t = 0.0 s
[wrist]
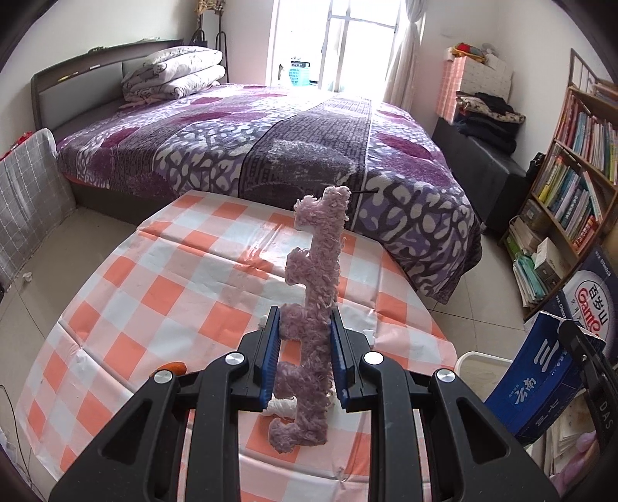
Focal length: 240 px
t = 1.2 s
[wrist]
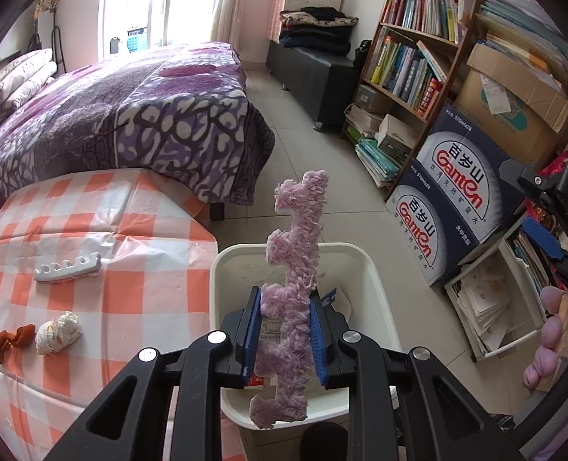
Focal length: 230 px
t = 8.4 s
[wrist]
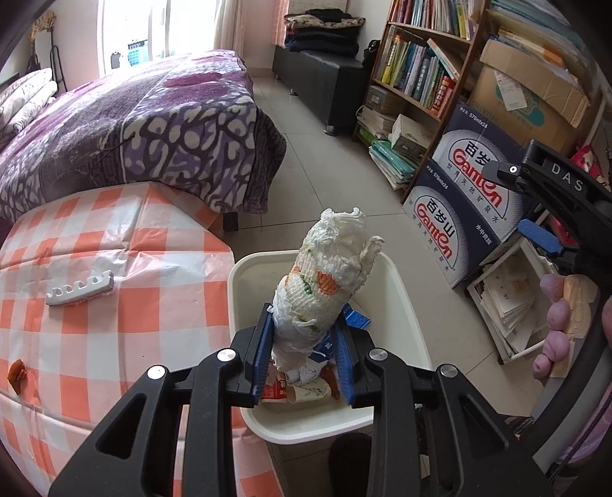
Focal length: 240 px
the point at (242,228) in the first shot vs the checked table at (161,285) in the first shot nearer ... the checked table at (161,285) in the first shot
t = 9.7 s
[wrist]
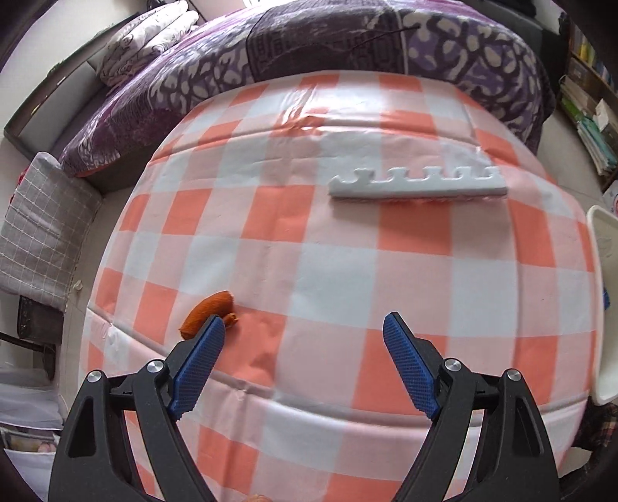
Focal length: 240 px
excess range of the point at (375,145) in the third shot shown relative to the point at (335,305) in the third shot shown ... 29 inches
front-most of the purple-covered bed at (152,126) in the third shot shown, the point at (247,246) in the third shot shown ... the purple-covered bed at (152,126) in the third shot shown
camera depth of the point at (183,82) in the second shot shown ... 17 inches
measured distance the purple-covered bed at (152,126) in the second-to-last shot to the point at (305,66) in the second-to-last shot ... 46 inches
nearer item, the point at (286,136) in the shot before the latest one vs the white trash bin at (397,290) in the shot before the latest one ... the white trash bin at (397,290) in the shot before the latest one
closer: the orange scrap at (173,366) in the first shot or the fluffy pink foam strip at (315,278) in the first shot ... the fluffy pink foam strip
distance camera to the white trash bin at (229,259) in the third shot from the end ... 11 inches
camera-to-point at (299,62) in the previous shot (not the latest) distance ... 45 inches
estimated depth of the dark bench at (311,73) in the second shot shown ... 39 inches
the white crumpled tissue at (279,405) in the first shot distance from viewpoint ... 8 inches
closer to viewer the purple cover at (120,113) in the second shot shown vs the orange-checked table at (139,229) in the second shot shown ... the orange-checked table
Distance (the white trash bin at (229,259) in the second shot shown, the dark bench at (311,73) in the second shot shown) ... 45 inches
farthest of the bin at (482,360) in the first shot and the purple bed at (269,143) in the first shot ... the purple bed
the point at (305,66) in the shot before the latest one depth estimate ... 42 inches
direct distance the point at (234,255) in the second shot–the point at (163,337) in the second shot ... 5 inches
